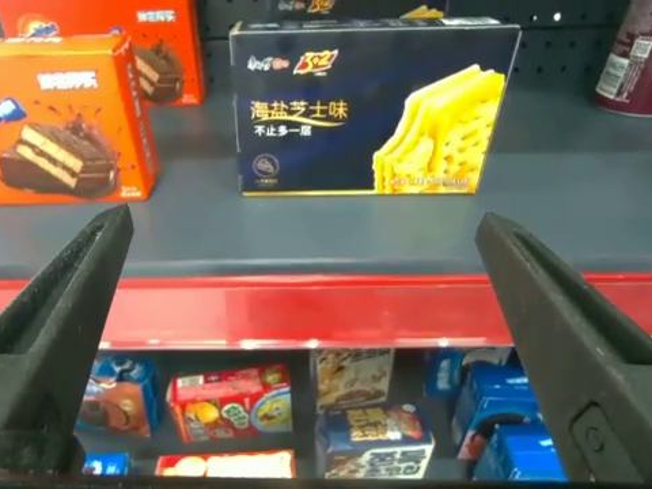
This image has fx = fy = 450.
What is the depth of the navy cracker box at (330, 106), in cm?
26.9
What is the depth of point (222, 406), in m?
0.58
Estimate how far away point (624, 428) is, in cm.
6.9
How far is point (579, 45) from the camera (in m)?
0.46
